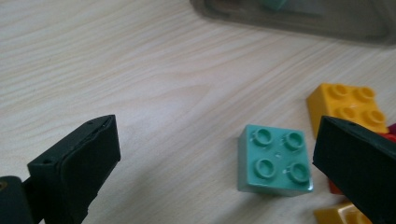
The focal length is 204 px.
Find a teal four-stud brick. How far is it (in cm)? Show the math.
Position in the image: (272, 161)
Endpoints: (238, 158), (308, 162)
Apparent size = sqrt((308 - 238)^2 + (162 - 158)^2) = 70 px
Actual size: about 3.4 cm
Depth = focal length * actual size / apparent size = 204 * 3.4 / 70 = 9.9 cm
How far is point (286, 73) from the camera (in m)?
0.16
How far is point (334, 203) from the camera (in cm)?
11.1
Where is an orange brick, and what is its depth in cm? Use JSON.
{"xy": [348, 106], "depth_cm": 12.0}
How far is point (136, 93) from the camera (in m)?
0.14
